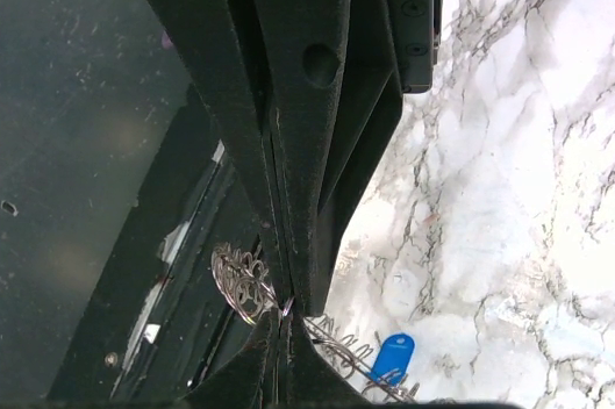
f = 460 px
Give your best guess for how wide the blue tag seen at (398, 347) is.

2.2 cm

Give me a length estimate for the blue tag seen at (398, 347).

3.4 cm

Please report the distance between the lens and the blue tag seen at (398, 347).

32.9 cm

